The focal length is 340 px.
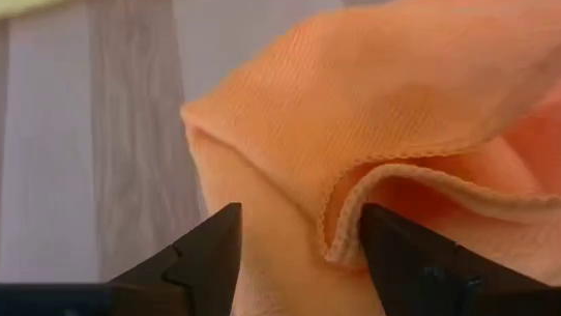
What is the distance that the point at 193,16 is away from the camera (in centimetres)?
17.5

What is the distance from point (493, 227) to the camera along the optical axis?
4.03 inches

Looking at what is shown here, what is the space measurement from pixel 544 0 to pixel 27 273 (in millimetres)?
231

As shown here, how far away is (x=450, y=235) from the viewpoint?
0.10m

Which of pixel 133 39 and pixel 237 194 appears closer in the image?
pixel 237 194

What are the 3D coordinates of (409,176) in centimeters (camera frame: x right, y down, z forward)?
(3.8, 0.5, 10.0)

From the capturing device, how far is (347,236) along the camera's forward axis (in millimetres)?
102

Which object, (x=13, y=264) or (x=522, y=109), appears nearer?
(x=522, y=109)

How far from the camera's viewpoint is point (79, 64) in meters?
0.17

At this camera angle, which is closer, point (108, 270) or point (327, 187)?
point (327, 187)

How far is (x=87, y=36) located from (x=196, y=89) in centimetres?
7.0

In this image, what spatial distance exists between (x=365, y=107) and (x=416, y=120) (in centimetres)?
1.7

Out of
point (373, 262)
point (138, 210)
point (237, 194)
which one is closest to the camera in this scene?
point (373, 262)

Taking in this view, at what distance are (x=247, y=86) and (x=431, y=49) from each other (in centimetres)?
6.7

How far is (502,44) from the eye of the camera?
11.3 centimetres

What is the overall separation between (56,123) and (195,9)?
9.0 cm

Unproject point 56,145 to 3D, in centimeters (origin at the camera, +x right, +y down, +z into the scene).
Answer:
(-10.6, -0.6, 15.6)

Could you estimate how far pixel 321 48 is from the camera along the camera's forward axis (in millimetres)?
129

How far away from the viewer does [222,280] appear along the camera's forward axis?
0.255 feet

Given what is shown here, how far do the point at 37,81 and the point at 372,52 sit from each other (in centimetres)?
16.3

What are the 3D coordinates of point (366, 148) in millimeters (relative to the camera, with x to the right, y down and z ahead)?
(28, -3, 110)

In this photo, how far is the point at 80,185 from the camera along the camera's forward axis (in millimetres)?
149

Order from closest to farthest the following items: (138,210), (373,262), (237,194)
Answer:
(373,262), (237,194), (138,210)
